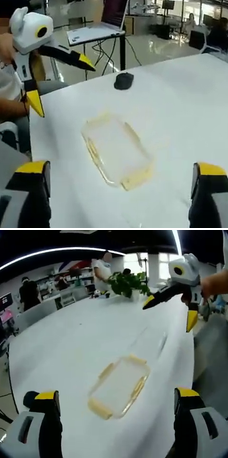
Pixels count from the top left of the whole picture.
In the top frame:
Q: Would a 0.03 m slot accommodate the dark mouse @ [124, 79] widthwise? Yes or no?
A: No.
Q: Compute the depth of the dark mouse @ [124, 79] in camera coordinates.
A: 0.494 m.
